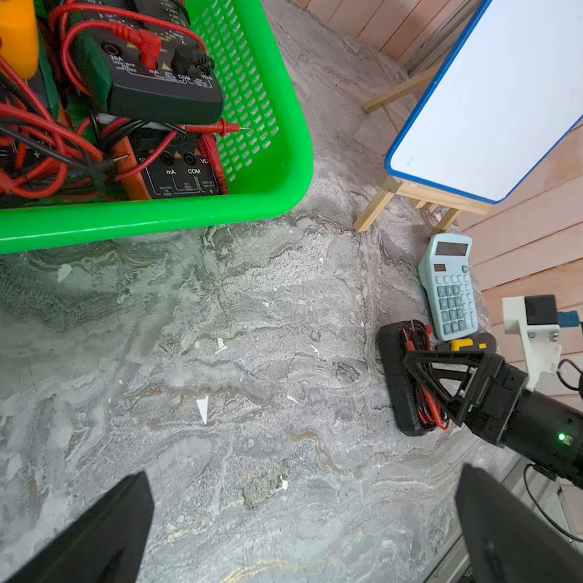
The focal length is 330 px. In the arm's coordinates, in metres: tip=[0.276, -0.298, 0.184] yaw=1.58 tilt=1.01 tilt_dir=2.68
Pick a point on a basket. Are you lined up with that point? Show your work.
Basket: at (99, 227)
Where the gripper would land, going straight down: (156, 459)
Gap right in the image ≈ -0.063 m
Gap up in the image ≈ 0.096 m
Image right, in the arm's axes = (cos(yaw), sin(yaw)) = (cos(1.58), sin(1.58)) = (-0.009, 1.000)
Image up, in the arm's axes = (-sin(yaw), cos(yaw)) = (-1.000, -0.009)
Move = gap right × image right + gap up × image up = -0.063 × (-0.009, 1.000) + 0.096 × (-1.000, -0.009) = (-0.095, -0.064) m
New position = tip + move = (0.276, -0.298) + (-0.095, -0.064) = (0.181, -0.362) m
Length of the move = √((-0.095)² + (-0.064)²) = 0.115 m
Lined up (within 0.02 m)? 0.115 ≥ 0.02, so no
